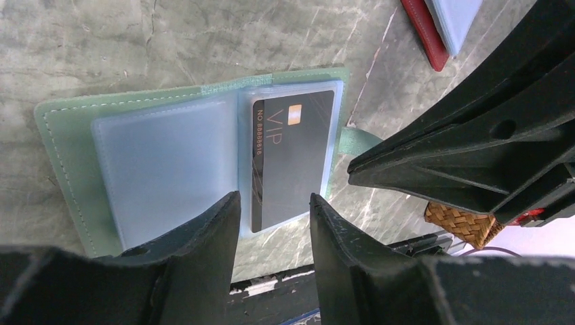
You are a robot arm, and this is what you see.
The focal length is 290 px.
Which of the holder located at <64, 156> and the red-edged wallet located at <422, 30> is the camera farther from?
the red-edged wallet
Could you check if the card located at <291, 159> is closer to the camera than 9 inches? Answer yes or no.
yes
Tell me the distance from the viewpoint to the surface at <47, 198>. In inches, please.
about 4.6 inches
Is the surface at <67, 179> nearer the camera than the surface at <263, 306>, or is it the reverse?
the surface at <67, 179>
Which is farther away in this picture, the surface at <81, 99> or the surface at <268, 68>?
the surface at <268, 68>
